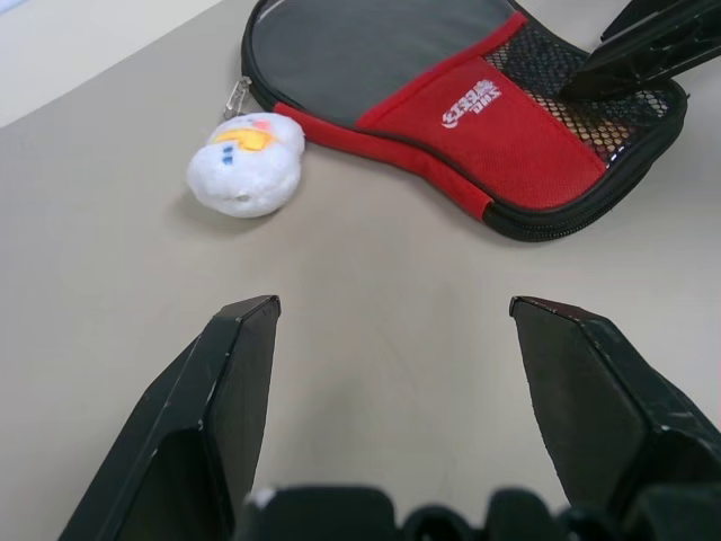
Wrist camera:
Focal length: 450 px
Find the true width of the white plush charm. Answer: Approximately 50 mm.
